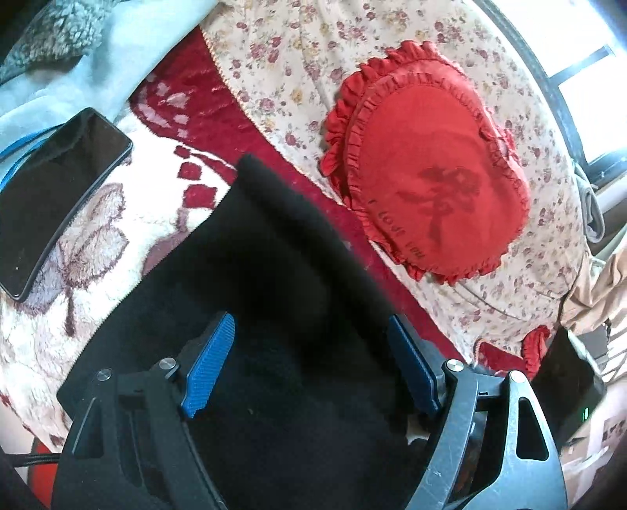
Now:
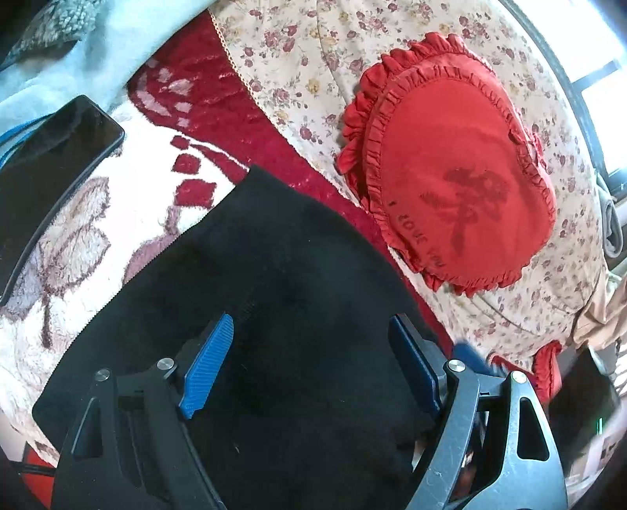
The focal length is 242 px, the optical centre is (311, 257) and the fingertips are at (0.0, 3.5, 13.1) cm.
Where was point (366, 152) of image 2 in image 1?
[347, 155]
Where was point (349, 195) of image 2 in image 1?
[332, 195]
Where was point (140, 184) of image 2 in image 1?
[151, 189]
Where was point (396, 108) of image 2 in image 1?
[373, 113]
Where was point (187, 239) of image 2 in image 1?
[196, 236]
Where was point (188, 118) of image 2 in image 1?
[187, 129]
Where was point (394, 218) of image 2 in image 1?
[374, 214]
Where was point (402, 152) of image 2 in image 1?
[380, 153]
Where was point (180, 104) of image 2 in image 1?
[178, 116]
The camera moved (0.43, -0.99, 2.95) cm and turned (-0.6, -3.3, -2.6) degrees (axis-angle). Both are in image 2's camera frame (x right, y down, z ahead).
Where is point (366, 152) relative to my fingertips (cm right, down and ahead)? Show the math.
In image 1: (347, 155)
Lens distortion: small
With the camera's turn undone = (347, 155) rotated by (0.6, 3.3, 2.6) degrees = (366, 153)
Shift in y = 153 - 152 = 1 px, too small to triangulate
Depth ≈ 29.1 cm
Right of the camera ≈ 7.3 cm
Down from the camera ≈ -13.7 cm
Offset = (right, down, depth) - fingertips = (7.3, -13.7, 29.1) - (0.0, 3.5, 13.1) = (7.3, -17.2, 16.0) cm
If I closed now, would that point be between the fingertips? no
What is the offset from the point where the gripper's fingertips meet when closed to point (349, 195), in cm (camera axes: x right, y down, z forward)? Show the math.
In image 1: (332, 195)
Lens distortion: small
With the camera's turn undone = (332, 195) rotated by (0.6, 3.3, 2.6) degrees = (349, 193)
Shift in y = 193 - 195 = -2 px, too small to triangulate
Depth ≈ 34.4 cm
Right of the camera ≈ 5.6 cm
Down from the camera ≈ -9.0 cm
Offset = (right, down, depth) - fingertips = (5.6, -9.0, 34.4) - (0.0, 3.5, 13.1) = (5.6, -12.5, 21.3) cm
If I closed now, would that point be between the fingertips? no
